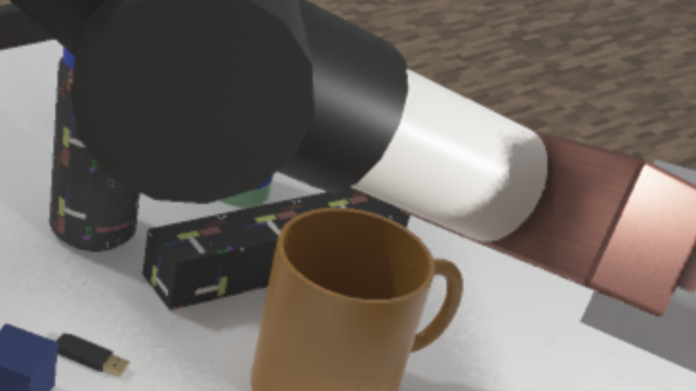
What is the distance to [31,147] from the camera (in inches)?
34.98

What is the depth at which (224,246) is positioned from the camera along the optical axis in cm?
76.3

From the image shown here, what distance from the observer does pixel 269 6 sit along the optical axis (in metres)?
0.351

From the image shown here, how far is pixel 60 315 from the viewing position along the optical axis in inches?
28.88

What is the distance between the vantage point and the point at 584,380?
2.583ft

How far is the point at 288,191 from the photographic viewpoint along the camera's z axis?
906 millimetres

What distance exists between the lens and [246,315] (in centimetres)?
77.2

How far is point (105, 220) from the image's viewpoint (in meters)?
0.777
